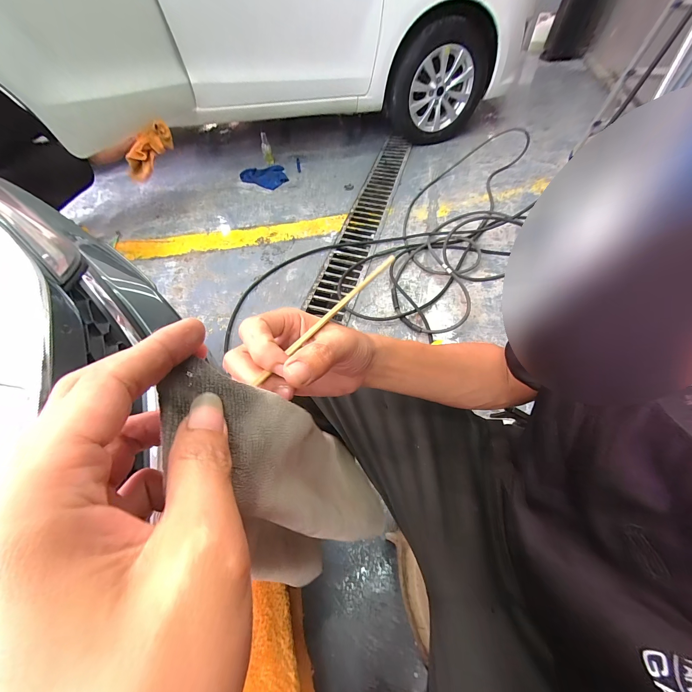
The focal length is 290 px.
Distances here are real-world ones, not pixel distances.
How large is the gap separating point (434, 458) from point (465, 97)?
224.1 cm

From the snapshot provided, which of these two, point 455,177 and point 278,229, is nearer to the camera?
point 278,229

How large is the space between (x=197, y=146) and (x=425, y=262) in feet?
6.025

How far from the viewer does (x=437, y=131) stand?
1910 mm

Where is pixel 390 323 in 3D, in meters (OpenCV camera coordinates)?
(0.167, -0.084, 1.104)

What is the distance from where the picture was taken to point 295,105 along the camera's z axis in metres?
1.700

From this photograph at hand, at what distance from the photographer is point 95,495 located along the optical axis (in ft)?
0.296

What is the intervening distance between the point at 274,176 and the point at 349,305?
3.689ft

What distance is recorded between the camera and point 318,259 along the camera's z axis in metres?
1.338

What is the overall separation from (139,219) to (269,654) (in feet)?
6.120

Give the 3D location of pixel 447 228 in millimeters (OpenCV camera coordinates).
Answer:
(480, -552, 1371)

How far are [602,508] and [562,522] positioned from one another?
0.052 m

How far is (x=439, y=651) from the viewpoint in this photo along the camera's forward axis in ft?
0.985

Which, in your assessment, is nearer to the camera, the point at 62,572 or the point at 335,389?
the point at 62,572

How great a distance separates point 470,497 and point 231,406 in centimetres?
35.3

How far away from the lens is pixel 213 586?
84mm

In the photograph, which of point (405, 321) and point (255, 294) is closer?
point (405, 321)

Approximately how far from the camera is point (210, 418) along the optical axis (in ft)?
0.458

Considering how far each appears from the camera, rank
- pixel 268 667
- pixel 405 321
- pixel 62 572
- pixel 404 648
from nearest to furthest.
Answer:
pixel 62 572 < pixel 268 667 < pixel 404 648 < pixel 405 321

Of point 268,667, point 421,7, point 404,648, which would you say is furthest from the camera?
point 421,7

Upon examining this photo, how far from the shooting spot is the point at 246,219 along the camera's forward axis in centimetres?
151.6

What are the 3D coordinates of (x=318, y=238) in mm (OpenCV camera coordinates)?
(-134, -526, 1426)

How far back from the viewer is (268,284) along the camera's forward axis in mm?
1251
